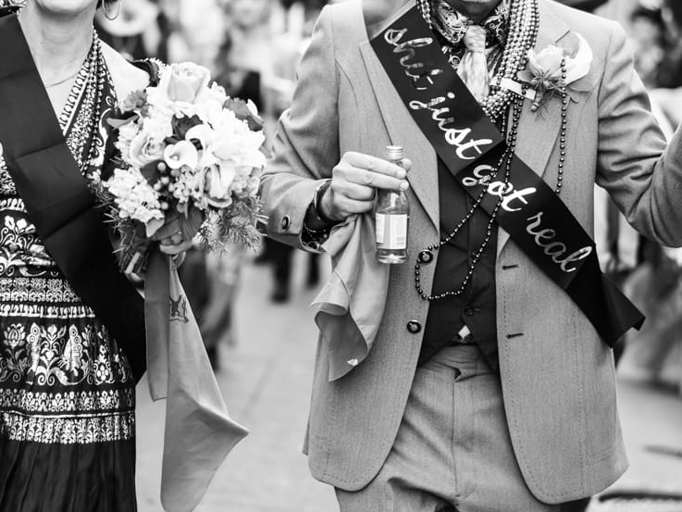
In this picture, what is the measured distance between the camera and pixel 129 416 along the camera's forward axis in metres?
3.45

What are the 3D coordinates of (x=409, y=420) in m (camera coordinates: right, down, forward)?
(0.14, 0.34, 3.49)

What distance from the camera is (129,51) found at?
962 centimetres

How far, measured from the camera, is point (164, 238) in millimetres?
3242

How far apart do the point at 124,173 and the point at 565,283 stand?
3.15ft

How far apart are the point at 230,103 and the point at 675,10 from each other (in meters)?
29.3

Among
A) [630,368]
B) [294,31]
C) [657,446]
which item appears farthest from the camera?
[294,31]

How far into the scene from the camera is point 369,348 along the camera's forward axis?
11.2 feet

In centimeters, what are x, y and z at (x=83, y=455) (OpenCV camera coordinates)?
(-52, 40, 333)

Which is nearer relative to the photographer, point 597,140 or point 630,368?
point 597,140

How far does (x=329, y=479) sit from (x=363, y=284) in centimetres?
46

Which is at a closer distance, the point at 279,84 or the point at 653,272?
the point at 653,272

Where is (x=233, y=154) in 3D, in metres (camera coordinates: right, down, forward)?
(-0.21, -0.19, 3.16)

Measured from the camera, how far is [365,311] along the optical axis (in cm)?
336

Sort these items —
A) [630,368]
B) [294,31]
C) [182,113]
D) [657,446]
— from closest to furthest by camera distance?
[182,113], [657,446], [630,368], [294,31]

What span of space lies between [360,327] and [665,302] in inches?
232

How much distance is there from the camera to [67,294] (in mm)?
3345

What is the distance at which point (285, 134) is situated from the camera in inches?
145

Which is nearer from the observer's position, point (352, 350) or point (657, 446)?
point (352, 350)

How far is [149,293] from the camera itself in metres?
3.41

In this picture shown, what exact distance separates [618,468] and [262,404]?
14.7 feet

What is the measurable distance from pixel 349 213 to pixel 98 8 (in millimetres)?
849

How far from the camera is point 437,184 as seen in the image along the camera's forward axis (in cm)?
350
